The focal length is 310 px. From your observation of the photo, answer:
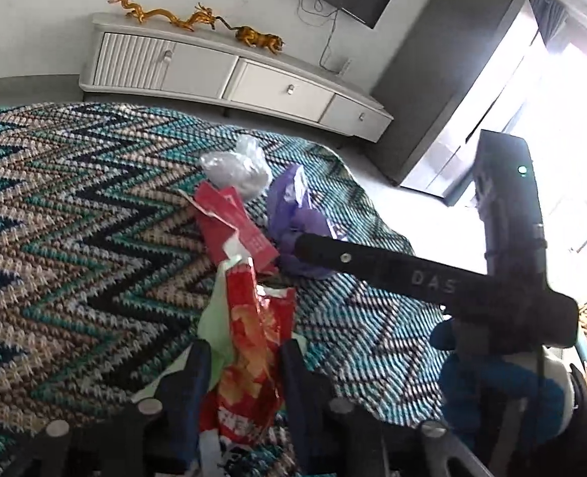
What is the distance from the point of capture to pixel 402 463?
0.063 metres

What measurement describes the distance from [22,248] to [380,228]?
0.312 meters

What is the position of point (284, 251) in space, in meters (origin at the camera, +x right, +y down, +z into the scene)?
(-0.006, 0.009, 0.210)

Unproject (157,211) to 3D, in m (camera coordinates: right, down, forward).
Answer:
(-0.090, -0.019, 0.191)

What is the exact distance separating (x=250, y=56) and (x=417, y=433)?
1421 millimetres

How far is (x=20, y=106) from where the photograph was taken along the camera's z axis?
0.608 feet

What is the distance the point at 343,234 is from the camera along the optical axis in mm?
285

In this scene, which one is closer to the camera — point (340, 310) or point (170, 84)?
point (340, 310)

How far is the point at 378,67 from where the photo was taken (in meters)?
1.905

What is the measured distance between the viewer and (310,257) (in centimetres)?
19.4

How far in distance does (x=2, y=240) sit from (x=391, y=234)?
0.333m

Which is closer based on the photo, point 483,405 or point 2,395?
point 2,395

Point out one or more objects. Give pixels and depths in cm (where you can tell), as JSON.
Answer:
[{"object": "torn red carton", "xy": [235, 229], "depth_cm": 17.4}, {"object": "crumpled purple bag", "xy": [291, 209], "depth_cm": 21.2}, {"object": "pale green scrap", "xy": [214, 320], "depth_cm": 11.5}, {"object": "red snack wrapper", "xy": [250, 356], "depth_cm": 10.4}, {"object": "clear plastic bag", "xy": [235, 166]}, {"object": "zigzag rug", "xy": [48, 209], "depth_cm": 14.6}]

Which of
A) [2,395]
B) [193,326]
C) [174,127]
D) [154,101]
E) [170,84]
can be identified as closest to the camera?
[2,395]

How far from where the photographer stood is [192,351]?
99mm

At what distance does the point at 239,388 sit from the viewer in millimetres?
99

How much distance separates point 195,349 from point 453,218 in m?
2.721

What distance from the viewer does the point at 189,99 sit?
120.9cm
